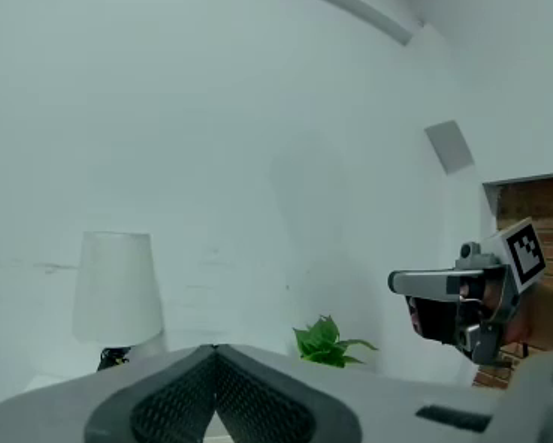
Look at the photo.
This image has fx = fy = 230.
Could you estimate how far the spot at (14, 286) is from the camera in metres? Roughly is fine. Digits only.

0.29

Could you estimate how far the spot at (149, 74) is from the camera in metres? Roughly is fine. Digits only.

0.46

Could you estimate how far the spot at (322, 313) is from the camera in metres? Roughly is fine. Digits only.

0.65

Could you estimate how far the spot at (23, 134) is from the camera in metres? Roughly is fine. Digits only.

0.31

Could you estimate how far the spot at (286, 191) is from the camera in metres? Roughly is fine. Digits only.

0.61

Could you estimate how far the spot at (301, 229) is from the camera in metres? Roughly is fine. Digits only.

0.63

